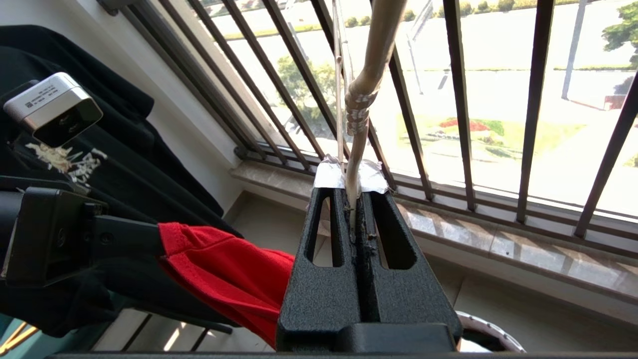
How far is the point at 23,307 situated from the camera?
16.22 inches

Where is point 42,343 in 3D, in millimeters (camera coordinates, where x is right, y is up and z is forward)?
(-866, -508, 985)

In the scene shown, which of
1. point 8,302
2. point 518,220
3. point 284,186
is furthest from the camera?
point 284,186

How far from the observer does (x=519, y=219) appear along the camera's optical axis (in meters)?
0.838

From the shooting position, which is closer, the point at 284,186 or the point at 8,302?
the point at 8,302

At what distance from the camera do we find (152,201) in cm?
68.6

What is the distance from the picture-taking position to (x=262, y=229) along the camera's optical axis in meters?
1.697

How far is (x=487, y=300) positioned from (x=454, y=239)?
291 mm

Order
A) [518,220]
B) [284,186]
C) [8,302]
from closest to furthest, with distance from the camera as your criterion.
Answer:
1. [8,302]
2. [518,220]
3. [284,186]

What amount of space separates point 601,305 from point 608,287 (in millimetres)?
142

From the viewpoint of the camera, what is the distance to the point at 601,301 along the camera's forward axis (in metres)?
0.827

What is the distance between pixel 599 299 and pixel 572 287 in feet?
0.190

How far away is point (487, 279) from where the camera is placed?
3.598ft

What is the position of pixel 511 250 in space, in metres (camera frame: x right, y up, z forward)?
(0.528, -0.196, 0.883)

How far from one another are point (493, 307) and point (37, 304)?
1.165 m

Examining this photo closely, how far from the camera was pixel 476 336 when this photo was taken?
0.779 meters

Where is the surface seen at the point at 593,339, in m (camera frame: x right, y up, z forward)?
(0.772, -0.452, 0.900)

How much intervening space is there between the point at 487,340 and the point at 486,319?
30.8 centimetres

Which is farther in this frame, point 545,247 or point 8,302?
point 545,247

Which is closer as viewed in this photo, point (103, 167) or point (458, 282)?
point (103, 167)

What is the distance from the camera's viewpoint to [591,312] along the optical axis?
0.909 meters

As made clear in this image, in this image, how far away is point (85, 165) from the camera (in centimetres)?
59.2

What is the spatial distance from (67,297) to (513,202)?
97.9 centimetres
